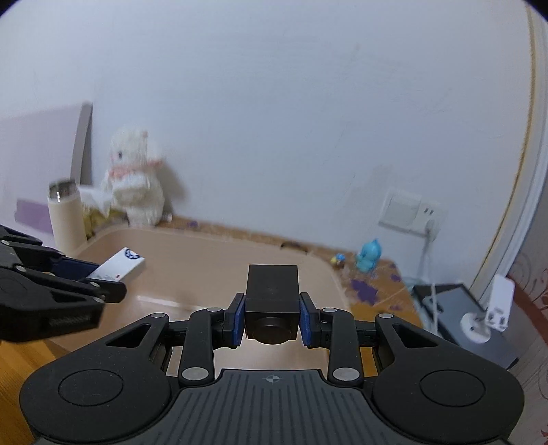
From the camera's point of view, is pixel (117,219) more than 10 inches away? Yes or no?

Yes

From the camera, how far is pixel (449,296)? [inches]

Roughly 21.5 inches

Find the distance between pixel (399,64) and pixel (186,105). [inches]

Roughly 18.9 inches

